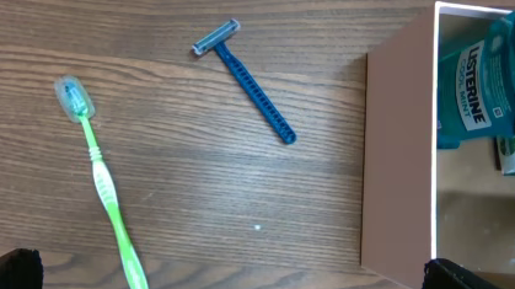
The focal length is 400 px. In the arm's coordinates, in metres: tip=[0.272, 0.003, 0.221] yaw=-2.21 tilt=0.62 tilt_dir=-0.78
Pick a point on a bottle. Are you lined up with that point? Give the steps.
Bottle: at (514, 79)
Spot straight below the gripper: (198, 218)
Gap right in the image ≈ 0.173 m
Gap up in the image ≈ 0.085 m
Image right, in the arm's axes = (cos(yaw), sin(yaw)) = (cos(-2.21), sin(-2.21)) = (-0.597, -0.803)
Image up, in the arm's axes = (-sin(yaw), cos(yaw)) = (0.803, -0.597)
Move = gap right × image right + gap up × image up = 0.173 × (-0.597, -0.803) + 0.085 × (0.803, -0.597) = (-0.035, -0.190) m
Target = tip + move = (0.272, 0.003) + (-0.035, -0.190) = (0.237, -0.187) m
Length of the move = √((-0.035)² + (-0.190)²) = 0.193 m
Lined up (within 0.02 m)? 0.193 ≥ 0.02, so no
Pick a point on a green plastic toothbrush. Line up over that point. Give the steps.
Green plastic toothbrush: at (71, 92)
Spot straight below the gripper: (198, 218)
Gap right in the image ≈ -0.099 m
Gap up in the image ≈ 0.095 m
Image right, in the arm's axes = (cos(yaw), sin(yaw)) = (cos(-2.21), sin(-2.21)) = (-0.597, -0.803)
Image up, in the arm's axes = (-sin(yaw), cos(yaw)) = (0.803, -0.597)
Move = gap right × image right + gap up × image up = -0.099 × (-0.597, -0.803) + 0.095 × (0.803, -0.597) = (0.135, 0.023) m
Target = tip + move = (0.272, 0.003) + (0.135, 0.023) = (0.407, 0.026) m
Length of the move = √(0.135² + 0.023²) = 0.137 m
Lined up before the move (within 0.02 m)? 0.137 ≥ 0.02, so no
